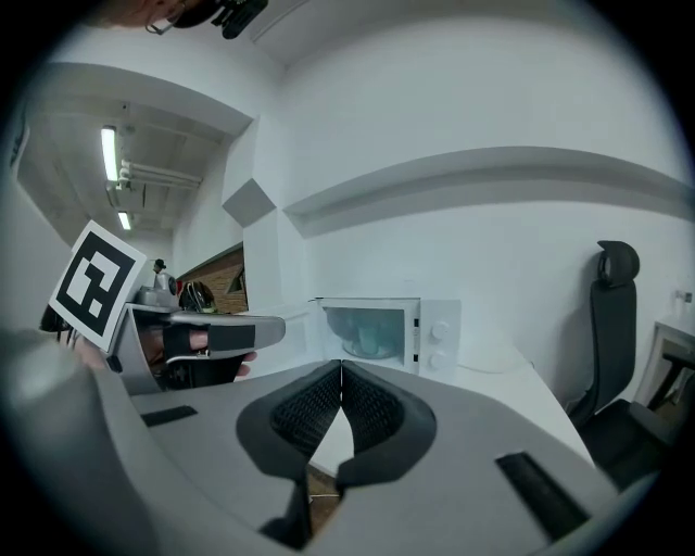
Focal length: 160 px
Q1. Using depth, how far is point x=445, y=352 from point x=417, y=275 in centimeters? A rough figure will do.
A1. 37

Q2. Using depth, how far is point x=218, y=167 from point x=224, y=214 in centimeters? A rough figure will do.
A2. 86

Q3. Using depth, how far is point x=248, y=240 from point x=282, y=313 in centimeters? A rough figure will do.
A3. 77

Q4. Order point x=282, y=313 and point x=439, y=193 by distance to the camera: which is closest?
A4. point x=282, y=313

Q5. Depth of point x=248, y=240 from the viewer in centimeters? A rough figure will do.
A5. 95

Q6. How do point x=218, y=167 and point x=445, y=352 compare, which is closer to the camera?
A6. point x=445, y=352

